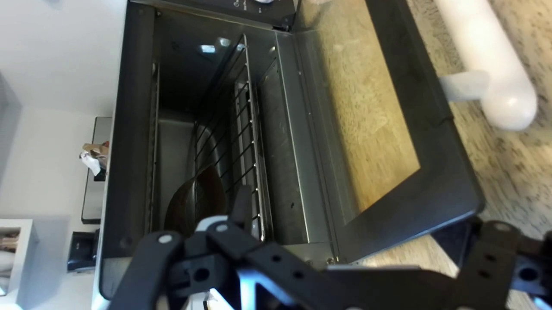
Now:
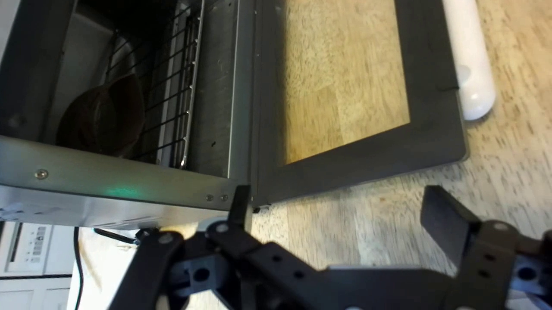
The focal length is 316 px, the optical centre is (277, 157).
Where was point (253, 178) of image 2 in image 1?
[333, 237]
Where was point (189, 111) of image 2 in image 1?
[257, 188]
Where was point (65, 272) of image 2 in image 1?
out of view
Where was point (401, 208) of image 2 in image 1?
hidden
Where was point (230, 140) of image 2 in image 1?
[301, 203]
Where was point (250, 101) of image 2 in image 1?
[312, 159]
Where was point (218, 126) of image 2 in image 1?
[292, 187]
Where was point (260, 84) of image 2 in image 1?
[318, 140]
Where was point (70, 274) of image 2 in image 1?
out of view
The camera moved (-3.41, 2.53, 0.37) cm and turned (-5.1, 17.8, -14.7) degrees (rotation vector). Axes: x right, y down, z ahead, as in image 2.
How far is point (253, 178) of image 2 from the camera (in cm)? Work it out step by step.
Same point in image 1: (333, 237)
Lens distortion: small
Without the rotation = (333, 237) rotated by (5.1, -17.8, 14.7) degrees = (217, 207)
Disparity in x = 217 - 253 = -36 px
Pixels from centre = 217 - 277 = -60 px
Depth = (focal length * move right - pixels from centre * move ahead) / disparity = (316 * (-3.41) - (-60) * 0.37) / (-36) = (-1077.56 - (-22.2)) / (-36) = -1055.36 / (-36) = 29.3 cm
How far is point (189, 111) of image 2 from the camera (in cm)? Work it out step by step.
Same point in image 1: (257, 188)
Lens distortion: small
Without the rotation = (257, 188) rotated by (5.1, -17.8, 14.7) degrees = (150, 141)
Disparity in x = 150 - 189 = -39 px
Pixels from centre = 150 - 277 = -127 px
Depth = (focal length * move right - pixels from centre * move ahead) / disparity = (316 * (-3.41) - (-127) * 0.37) / (-39) = (-1077.56 - (-46.99)) / (-39) = -1030.57 / (-39) = 26.4 cm
